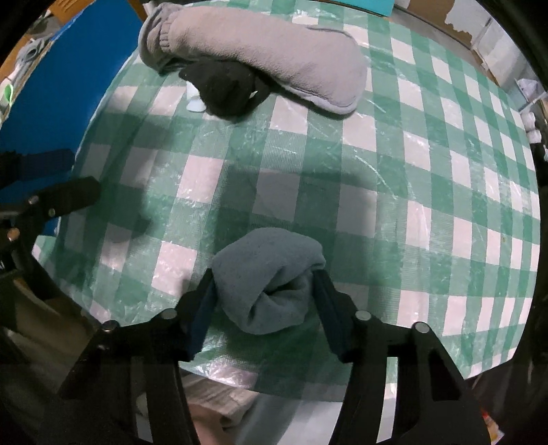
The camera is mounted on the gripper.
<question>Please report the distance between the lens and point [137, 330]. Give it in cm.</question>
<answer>6.2 centimeters</answer>
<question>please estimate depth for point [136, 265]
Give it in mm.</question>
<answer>137 millimeters</answer>
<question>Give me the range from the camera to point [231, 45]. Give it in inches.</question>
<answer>4.3 inches</answer>
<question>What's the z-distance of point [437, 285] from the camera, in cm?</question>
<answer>12.2 centimeters</answer>
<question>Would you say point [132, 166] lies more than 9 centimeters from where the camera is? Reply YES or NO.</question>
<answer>YES</answer>
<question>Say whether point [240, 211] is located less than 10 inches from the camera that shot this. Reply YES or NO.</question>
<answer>YES</answer>
